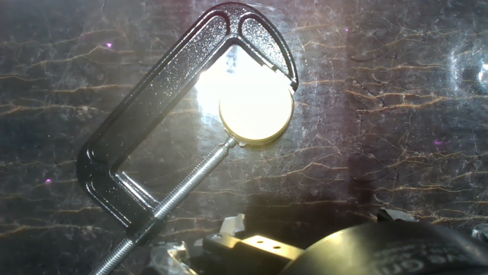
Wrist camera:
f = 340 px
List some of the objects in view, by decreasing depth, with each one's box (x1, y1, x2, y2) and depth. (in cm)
black metal c-clamp: [77, 2, 298, 244]; 41.1 cm
round gold disc: [220, 81, 294, 144]; 33.4 cm

